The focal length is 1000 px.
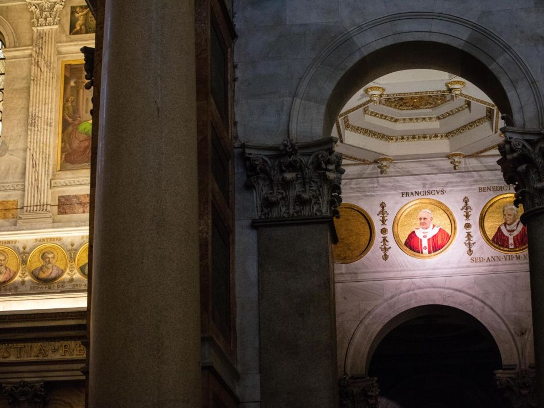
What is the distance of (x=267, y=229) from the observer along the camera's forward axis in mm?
11851

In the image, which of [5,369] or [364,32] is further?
[5,369]

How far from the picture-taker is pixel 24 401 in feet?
60.6

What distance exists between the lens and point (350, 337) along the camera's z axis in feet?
65.4

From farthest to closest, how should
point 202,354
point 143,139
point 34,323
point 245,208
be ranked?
point 34,323 → point 245,208 → point 202,354 → point 143,139

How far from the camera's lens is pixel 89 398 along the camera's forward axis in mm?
6948

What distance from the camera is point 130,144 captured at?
286 inches

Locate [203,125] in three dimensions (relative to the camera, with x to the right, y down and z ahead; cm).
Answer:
(-72, -82, 1045)

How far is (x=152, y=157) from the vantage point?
7240 mm

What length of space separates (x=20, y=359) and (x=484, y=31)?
427 inches

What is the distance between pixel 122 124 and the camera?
734cm

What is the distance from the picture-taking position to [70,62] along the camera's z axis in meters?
20.6

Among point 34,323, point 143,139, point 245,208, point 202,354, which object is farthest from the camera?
point 34,323

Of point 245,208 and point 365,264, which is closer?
point 245,208

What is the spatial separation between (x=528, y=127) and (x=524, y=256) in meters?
8.78

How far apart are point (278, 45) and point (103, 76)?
17.2ft

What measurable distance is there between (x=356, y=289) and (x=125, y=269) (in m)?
13.7

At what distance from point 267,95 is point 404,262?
8.83 m

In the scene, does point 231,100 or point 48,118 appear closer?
point 231,100

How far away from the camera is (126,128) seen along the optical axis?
7.32 metres

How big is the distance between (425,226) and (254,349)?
9814 mm

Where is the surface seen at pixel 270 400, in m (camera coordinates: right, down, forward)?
(-0.01, 2.20, 11.20)

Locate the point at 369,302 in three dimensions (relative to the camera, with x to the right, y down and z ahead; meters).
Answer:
(1.95, 1.99, 20.14)
